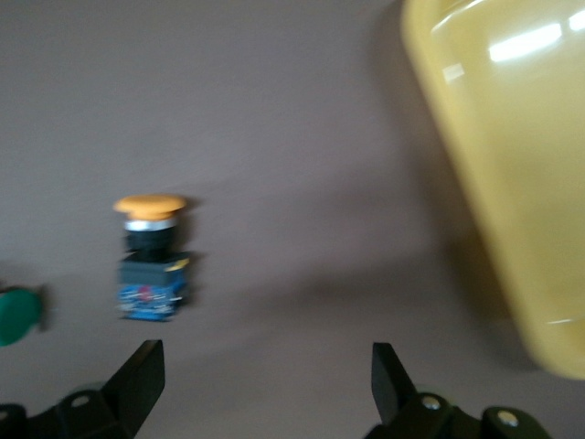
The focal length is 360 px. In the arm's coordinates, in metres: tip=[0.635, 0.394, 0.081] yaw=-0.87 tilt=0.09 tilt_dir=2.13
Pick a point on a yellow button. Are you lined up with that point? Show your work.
Yellow button: pixel (149, 206)
Spot straight below the gripper: (289, 294)
Error right in the picture: about -0.081 m
Error up in the picture: about 0.064 m
Picture right, in the arm's axes = (cos(yaw), sin(yaw)) = (cos(-0.87), sin(-0.87)) = (0.645, -0.764)
Picture up, in the arm's axes = (-sin(yaw), cos(yaw)) = (0.764, 0.645)
Move = error right * picture right + error up * picture up = -0.081 * (0.645, -0.764) + 0.064 * (0.764, 0.645) = (-0.003, 0.103) m
New position = tip + move = (0.635, 0.394) + (-0.003, 0.103) = (0.632, 0.497) m
Length of the move = sqrt((-0.003)^2 + 0.103^2) = 0.103 m
Lined up (within 0.02 m)? 0.103 >= 0.02, so no
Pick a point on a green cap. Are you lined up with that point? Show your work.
Green cap: pixel (19, 304)
Spot straight below the gripper: (289, 294)
Error right in the picture: about -0.185 m
Error up in the picture: about -0.004 m
Picture right, in the arm's axes = (cos(yaw), sin(yaw)) = (cos(-0.87), sin(-0.87)) = (0.645, -0.764)
Picture up, in the arm's axes = (-sin(yaw), cos(yaw)) = (0.764, 0.645)
Move = error right * picture right + error up * picture up = -0.185 * (0.645, -0.764) + (-0.004) * (0.764, 0.645) = (-0.122, 0.139) m
New position = tip + move = (0.635, 0.394) + (-0.122, 0.139) = (0.513, 0.533) m
Length of the move = sqrt((-0.122)^2 + 0.139^2) = 0.185 m
Lined up (within 0.02 m)? 0.185 >= 0.02, so no
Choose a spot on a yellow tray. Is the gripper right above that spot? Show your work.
Yellow tray: pixel (498, 63)
Spot straight below the gripper: (289, 294)
Error right in the picture: about 0.134 m
Error up in the picture: about 0.149 m
Picture right, in the arm's axes = (cos(yaw), sin(yaw)) = (cos(-0.87), sin(-0.87)) = (0.645, -0.764)
Picture up, in the arm's axes = (-sin(yaw), cos(yaw)) = (0.764, 0.645)
Move = error right * picture right + error up * picture up = 0.134 * (0.645, -0.764) + 0.149 * (0.764, 0.645) = (0.200, -0.006) m
New position = tip + move = (0.635, 0.394) + (0.200, -0.006) = (0.835, 0.388) m
Length of the move = sqrt(0.200^2 + (-0.006)^2) = 0.200 m
Lined up (within 0.02 m)? 0.200 >= 0.02, so no
